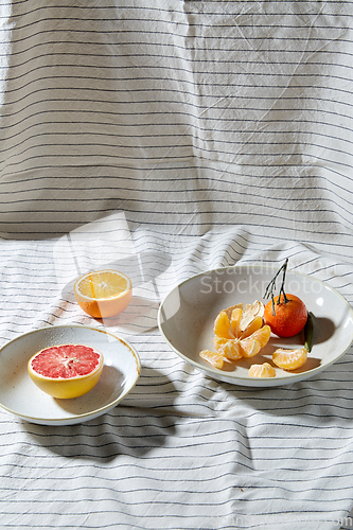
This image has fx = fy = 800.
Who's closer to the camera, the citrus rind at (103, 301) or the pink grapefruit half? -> pink grapefruit half
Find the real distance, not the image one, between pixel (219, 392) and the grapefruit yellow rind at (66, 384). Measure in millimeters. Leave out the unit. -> 212
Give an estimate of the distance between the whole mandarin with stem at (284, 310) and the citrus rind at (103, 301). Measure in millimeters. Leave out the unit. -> 272
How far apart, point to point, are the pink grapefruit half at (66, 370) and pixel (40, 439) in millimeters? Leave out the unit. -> 91
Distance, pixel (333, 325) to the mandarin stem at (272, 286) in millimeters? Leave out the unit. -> 100
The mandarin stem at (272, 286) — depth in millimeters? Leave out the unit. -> 1132
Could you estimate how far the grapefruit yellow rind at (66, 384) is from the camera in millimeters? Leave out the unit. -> 989
